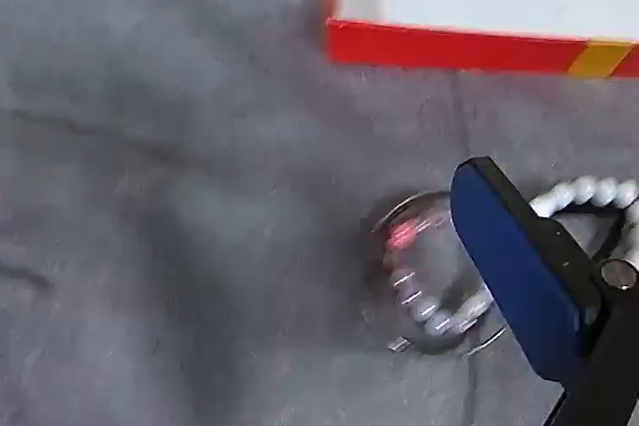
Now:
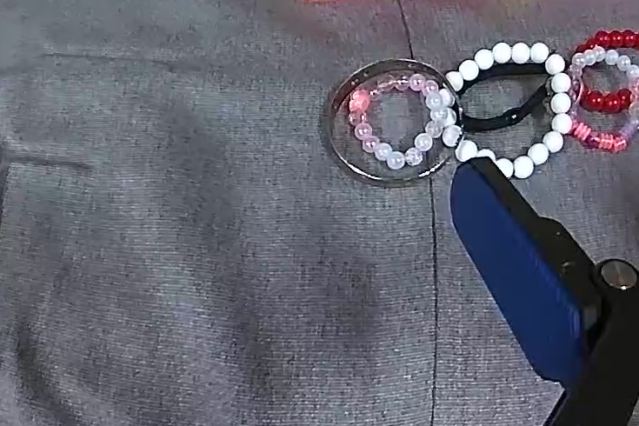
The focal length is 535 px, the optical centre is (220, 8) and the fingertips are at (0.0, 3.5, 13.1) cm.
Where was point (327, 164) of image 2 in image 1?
[350, 320]
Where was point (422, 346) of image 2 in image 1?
out of view
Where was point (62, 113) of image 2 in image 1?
[20, 201]
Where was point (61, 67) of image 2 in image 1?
[22, 132]
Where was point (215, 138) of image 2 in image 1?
[212, 273]
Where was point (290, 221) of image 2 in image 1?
[300, 394]
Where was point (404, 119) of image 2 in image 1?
[453, 266]
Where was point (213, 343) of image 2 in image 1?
out of view
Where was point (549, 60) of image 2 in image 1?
[634, 206]
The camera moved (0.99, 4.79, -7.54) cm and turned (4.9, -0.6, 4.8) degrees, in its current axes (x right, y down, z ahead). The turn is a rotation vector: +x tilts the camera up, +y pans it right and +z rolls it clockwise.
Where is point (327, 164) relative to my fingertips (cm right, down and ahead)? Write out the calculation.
Same point in image 1: (350, 320)
Lens distortion: too large to triangulate
Estimated depth ≈ 22.2 cm
Right of the camera ≈ 4.6 cm
Down from the camera ≈ 6.8 cm
From the fingertips = (right, down, depth) − fingertips = (4.6, 6.8, 22.2) − (0.0, 3.5, 13.1) = (4.6, 3.3, 9.1) cm
Would the fingertips close on that exact spot? no
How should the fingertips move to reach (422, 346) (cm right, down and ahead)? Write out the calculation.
Same point in image 1: out of view, so can't triangulate
Estimated depth ≈ 15.7 cm
Right of the camera ≈ 7.4 cm
Down from the camera ≈ 12.4 cm
From the fingertips = (right, down, depth) − fingertips = (7.4, 12.4, 15.7) − (0.0, 3.5, 13.1) = (7.4, 8.9, 2.6) cm
Would the fingertips close on that exact spot? no
